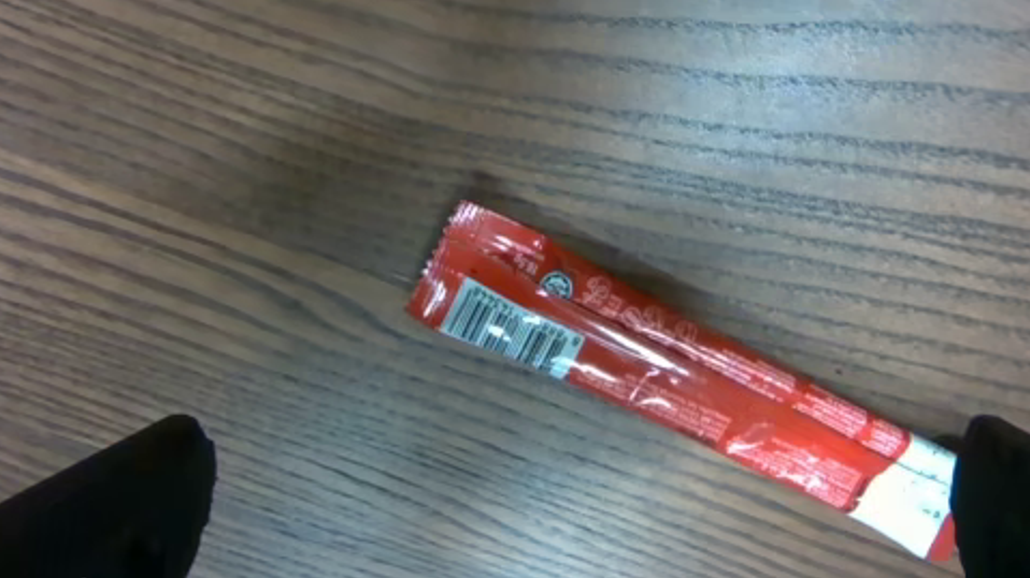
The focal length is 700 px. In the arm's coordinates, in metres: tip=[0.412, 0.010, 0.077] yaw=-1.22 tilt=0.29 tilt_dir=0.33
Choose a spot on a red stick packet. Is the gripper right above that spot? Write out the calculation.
Red stick packet: pixel (480, 304)
Where the gripper would land: (565, 300)
Offset right in the image ≈ -0.020 m
Offset up in the image ≈ -0.001 m
Image right, in the arm's axes = (cos(yaw), sin(yaw)) = (cos(-1.22), sin(-1.22)) = (0.344, -0.939)
Image up, in the arm's axes = (-sin(yaw), cos(yaw)) = (0.939, 0.344)
Move = offset right * image right + offset up * image up = -0.020 * (0.344, -0.939) + (-0.001) * (0.939, 0.344) = (-0.008, 0.018) m
Goal = tip + move = (0.412, 0.010) + (-0.008, 0.018) = (0.404, 0.028) m
Distance to move = sqrt((-0.008)^2 + 0.018^2) = 0.01970 m
Lined up (within 0.02 m)? 0.01970 < 0.02, so yes
